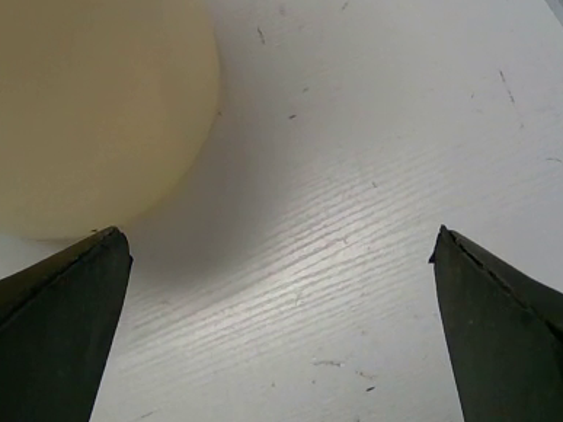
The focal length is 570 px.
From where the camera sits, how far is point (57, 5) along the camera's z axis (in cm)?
19.9

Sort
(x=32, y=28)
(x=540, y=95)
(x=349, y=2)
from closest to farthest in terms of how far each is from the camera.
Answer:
1. (x=32, y=28)
2. (x=540, y=95)
3. (x=349, y=2)

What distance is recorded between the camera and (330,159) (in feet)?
1.23

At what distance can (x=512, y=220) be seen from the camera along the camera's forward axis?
0.34m

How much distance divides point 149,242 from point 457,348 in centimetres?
28.4

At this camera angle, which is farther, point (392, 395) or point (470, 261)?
point (392, 395)

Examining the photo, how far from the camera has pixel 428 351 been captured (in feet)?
1.10

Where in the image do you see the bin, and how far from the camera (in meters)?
(15, 69), 0.200 meters

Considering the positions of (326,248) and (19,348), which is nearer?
(19,348)

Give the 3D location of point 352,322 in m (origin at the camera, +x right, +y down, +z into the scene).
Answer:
(0.043, 0.067, 0.346)

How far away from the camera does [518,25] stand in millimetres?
372

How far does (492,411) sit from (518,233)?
259mm

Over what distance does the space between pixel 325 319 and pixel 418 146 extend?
0.410ft

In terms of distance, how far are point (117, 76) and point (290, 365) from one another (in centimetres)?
19.5

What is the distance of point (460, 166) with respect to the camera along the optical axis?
35.7 centimetres

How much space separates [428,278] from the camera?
344mm

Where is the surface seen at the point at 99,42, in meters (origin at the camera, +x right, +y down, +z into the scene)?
(-0.073, -0.068, 0.230)

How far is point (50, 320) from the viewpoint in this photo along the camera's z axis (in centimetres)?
10.8
